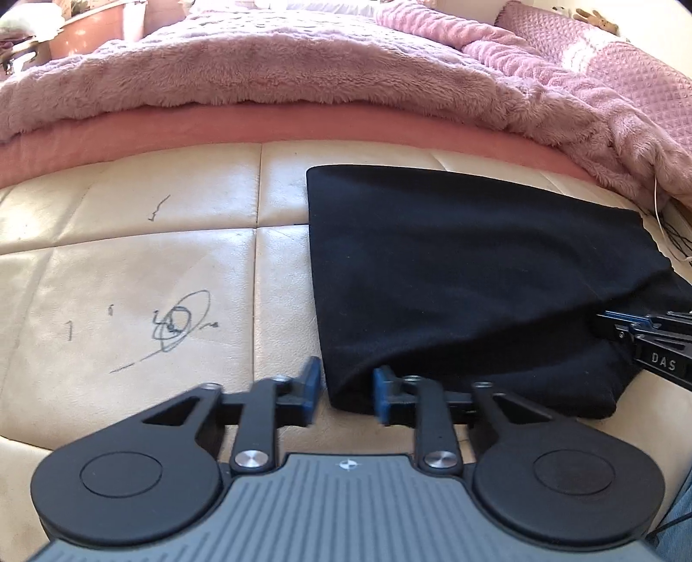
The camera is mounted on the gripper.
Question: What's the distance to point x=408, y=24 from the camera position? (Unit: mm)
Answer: roughly 1165 millimetres

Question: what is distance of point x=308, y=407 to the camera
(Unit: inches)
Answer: roughly 3.9 inches

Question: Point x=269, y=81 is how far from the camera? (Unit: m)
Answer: roughly 0.342 metres

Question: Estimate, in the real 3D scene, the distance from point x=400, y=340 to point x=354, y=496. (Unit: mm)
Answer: roughly 120 millimetres

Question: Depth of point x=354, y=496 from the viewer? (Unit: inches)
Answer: roughly 2.0 inches

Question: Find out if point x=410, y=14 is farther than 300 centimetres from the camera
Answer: no

